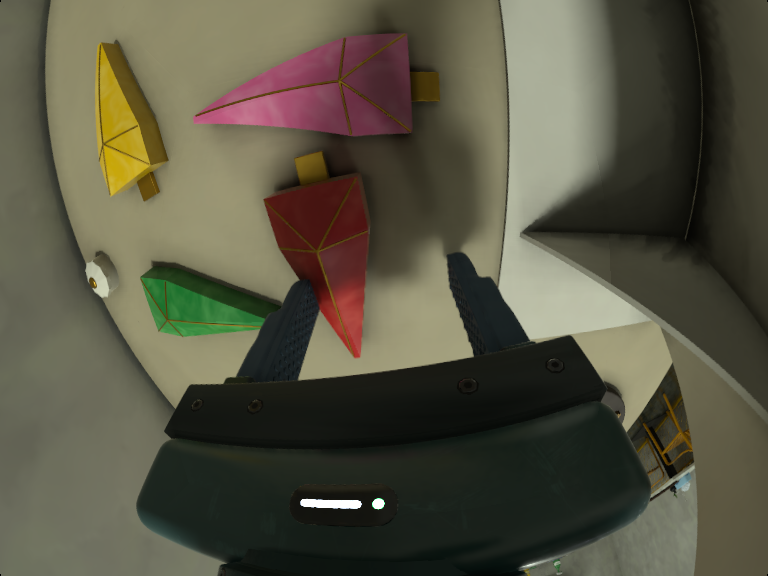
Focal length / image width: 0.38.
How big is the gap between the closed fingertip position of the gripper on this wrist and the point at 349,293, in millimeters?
18

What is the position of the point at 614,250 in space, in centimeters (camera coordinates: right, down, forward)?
(13.4, -2.2, 13.0)

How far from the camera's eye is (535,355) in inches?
2.33

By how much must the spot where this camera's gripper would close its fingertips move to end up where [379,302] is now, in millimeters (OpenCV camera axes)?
(-1, 12, 34)

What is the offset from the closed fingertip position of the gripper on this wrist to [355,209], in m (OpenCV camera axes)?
(-0.012, -0.035, -0.017)

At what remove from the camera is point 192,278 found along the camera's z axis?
173 millimetres

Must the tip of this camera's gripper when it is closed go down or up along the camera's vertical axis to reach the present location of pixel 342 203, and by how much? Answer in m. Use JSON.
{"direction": "up", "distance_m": 0.037}

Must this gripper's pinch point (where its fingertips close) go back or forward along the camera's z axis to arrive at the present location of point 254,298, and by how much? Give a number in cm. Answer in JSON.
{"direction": "forward", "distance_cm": 3.1}

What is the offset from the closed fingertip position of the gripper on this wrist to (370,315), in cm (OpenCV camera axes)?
(-0.7, 2.1, 3.9)

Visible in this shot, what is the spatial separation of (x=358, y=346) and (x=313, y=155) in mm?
117

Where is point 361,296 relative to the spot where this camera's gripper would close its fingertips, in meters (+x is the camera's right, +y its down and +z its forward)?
(-0.010, 0.008, 0.009)

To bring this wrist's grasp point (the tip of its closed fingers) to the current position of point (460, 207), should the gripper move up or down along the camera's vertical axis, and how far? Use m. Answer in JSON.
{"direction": "up", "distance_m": 0.042}

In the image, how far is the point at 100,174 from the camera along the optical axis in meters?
0.13

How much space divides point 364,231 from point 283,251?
4.6 cm

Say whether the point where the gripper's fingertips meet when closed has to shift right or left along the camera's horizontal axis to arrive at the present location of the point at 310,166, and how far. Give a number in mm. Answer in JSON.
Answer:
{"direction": "left", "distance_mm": 37}

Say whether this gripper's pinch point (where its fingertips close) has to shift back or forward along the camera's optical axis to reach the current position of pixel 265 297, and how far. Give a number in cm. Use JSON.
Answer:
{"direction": "forward", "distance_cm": 3.3}

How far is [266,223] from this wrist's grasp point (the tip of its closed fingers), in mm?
77

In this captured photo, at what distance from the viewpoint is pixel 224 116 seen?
11.0 cm

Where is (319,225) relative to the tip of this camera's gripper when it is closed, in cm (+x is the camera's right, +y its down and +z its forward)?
(-2.9, -2.7, -1.8)

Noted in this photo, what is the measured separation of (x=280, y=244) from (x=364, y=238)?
4.5 cm
